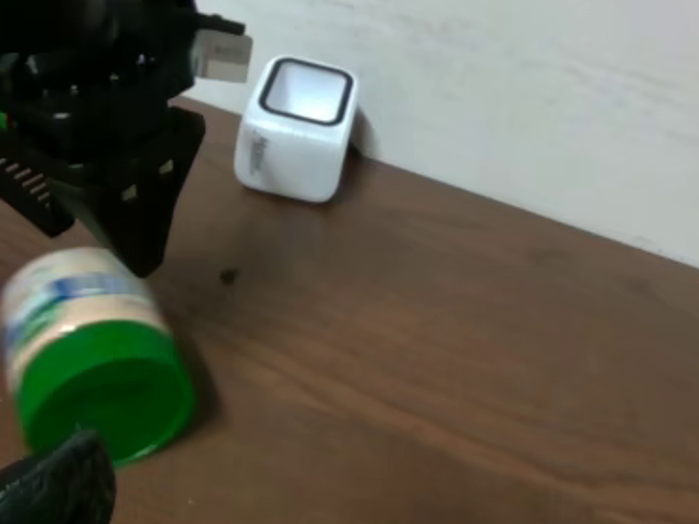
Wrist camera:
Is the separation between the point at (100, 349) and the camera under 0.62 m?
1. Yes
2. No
1
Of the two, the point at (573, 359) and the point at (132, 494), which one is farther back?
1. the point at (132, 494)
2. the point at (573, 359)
2
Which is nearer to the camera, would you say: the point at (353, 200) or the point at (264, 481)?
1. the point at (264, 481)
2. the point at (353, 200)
1
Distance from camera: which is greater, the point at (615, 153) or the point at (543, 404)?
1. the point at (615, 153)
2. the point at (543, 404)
1
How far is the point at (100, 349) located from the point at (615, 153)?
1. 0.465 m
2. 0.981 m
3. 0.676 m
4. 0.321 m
1
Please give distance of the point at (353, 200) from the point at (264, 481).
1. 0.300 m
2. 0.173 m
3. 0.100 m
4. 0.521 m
1
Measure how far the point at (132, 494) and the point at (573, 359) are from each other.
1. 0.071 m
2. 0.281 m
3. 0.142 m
2
